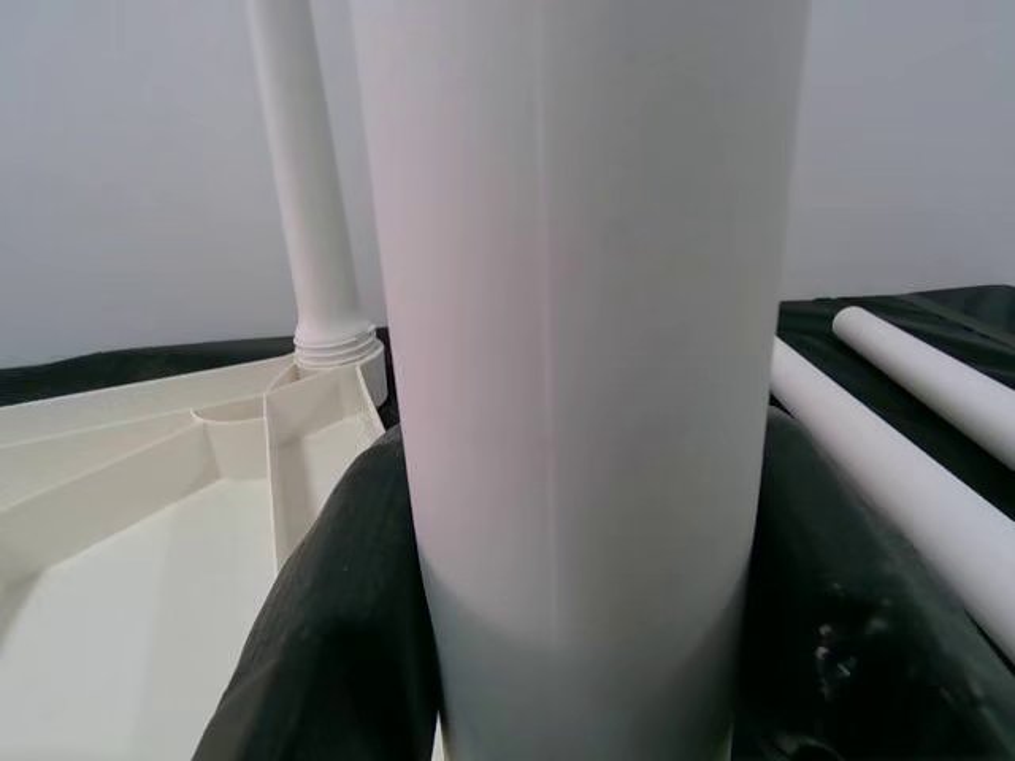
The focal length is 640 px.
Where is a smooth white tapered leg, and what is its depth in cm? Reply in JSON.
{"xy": [579, 157], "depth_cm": 5.0}
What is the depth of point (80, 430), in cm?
28.5
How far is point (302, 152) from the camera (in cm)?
29.3
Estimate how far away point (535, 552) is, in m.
0.055
